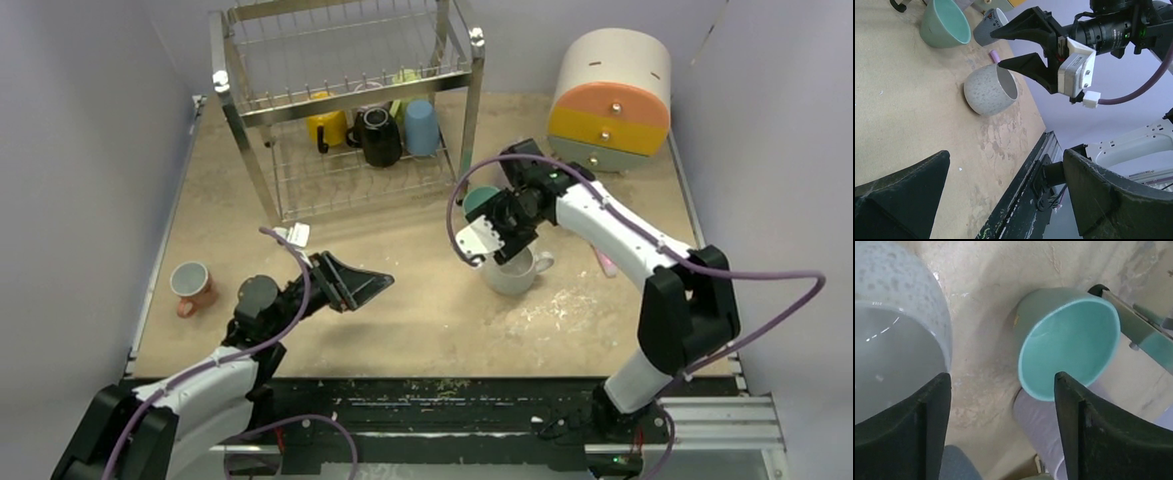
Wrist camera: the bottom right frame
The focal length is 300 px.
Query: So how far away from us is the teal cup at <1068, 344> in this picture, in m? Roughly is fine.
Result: about 0.27 m
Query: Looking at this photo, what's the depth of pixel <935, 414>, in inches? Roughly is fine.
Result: about 5 in
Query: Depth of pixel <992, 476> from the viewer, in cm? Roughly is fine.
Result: about 41 cm
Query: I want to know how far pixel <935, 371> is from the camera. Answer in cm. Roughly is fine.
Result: about 16 cm
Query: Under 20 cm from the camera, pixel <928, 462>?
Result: yes
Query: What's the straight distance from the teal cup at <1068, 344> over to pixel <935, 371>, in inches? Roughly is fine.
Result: about 6 in
